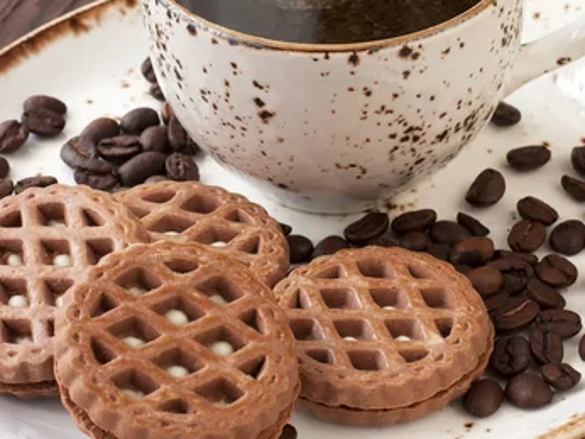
[request] Distance of the round cookie seen at (176, 360) from the lens?
[reply] about 0.408 m
